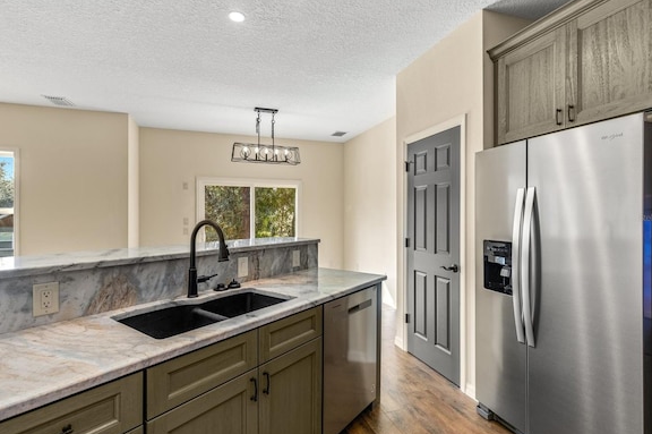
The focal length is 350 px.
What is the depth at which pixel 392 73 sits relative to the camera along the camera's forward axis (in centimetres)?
356

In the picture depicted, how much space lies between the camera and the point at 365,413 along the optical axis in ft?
7.84

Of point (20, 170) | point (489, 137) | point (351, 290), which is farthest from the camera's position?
point (20, 170)

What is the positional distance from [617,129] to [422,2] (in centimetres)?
146

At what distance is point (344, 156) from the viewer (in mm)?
7022

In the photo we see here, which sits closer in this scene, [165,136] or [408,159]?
[408,159]

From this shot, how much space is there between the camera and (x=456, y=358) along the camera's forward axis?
2.76 meters

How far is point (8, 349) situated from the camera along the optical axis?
3.74 feet

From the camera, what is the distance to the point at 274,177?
6486 millimetres

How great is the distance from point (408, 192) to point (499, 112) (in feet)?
3.74

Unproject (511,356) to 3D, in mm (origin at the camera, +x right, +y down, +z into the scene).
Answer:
(1108, 835, 2132)

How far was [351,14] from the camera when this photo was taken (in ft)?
8.22

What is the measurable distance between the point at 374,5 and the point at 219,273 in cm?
205

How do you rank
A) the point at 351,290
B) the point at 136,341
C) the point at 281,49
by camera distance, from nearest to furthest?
the point at 136,341 < the point at 351,290 < the point at 281,49

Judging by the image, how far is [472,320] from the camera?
262 centimetres

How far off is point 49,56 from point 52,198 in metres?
2.15

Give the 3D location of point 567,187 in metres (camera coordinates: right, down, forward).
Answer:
(1.23, -0.15, 1.82)

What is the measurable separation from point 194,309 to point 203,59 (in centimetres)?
244

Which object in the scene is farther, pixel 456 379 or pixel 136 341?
pixel 456 379

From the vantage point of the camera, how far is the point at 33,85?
3.68 metres

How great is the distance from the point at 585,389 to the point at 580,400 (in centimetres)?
7

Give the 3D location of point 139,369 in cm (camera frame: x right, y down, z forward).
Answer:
(-58, 47, 107)

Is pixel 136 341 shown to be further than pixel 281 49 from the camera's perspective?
No
